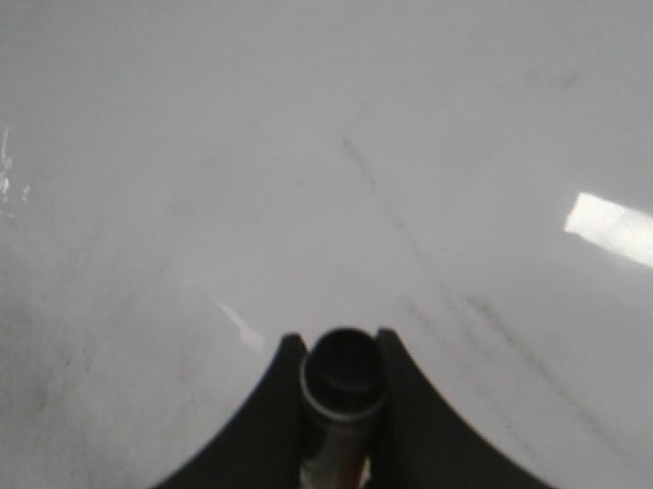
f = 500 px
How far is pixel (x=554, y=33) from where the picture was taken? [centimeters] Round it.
22 cm from the camera.
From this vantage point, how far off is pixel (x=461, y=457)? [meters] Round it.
It's 0.07 m away.
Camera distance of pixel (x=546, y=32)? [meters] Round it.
Depth: 0.23 m.
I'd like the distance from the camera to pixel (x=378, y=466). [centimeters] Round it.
Estimated at 9 cm.
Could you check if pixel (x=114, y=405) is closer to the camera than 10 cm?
No.
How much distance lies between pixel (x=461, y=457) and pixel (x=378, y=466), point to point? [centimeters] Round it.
Approximately 3 cm.
